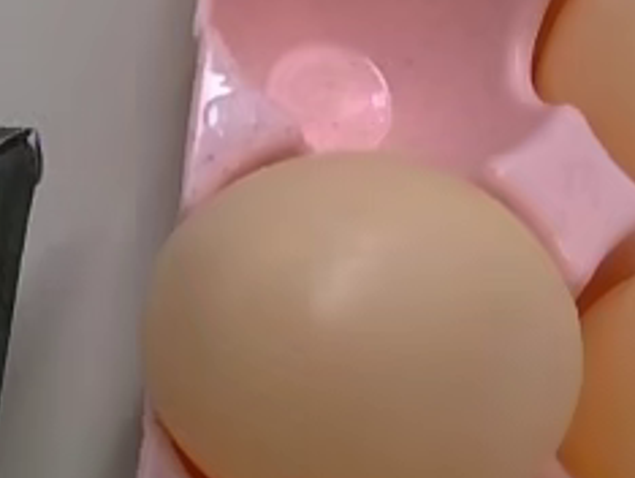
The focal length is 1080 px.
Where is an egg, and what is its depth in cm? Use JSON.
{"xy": [359, 335], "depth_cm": 9.7}
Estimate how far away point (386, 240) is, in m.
0.102
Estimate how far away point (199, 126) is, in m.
0.118
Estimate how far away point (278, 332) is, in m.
0.098
